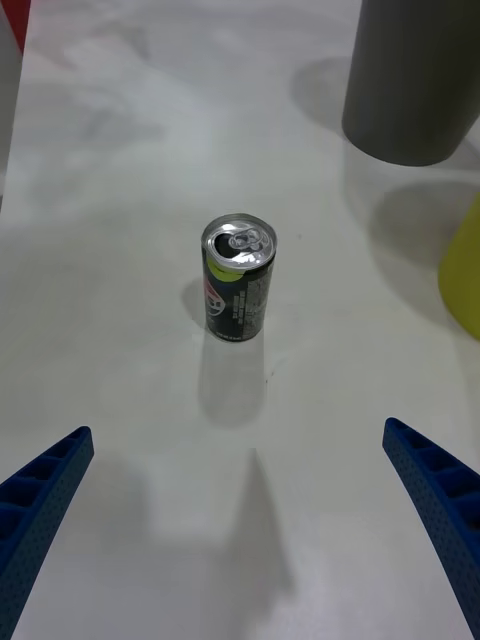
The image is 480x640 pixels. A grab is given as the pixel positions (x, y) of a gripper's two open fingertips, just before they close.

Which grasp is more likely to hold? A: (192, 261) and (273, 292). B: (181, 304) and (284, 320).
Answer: A

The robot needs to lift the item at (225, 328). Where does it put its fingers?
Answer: [[188, 263], [285, 271]]

